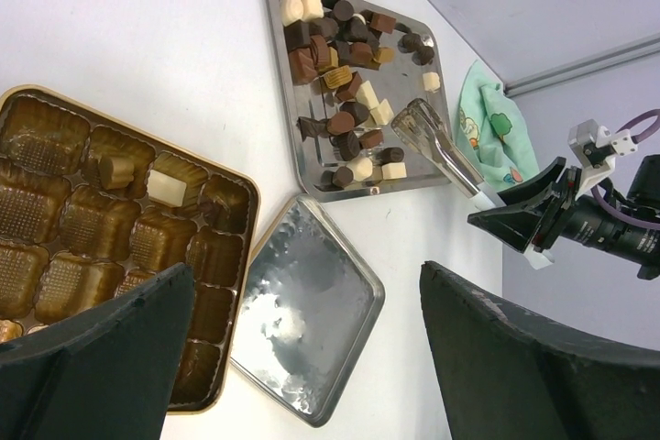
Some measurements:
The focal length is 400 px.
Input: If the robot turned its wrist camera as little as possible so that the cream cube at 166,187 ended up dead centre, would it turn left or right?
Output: left
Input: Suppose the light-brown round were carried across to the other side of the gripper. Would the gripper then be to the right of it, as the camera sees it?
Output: no
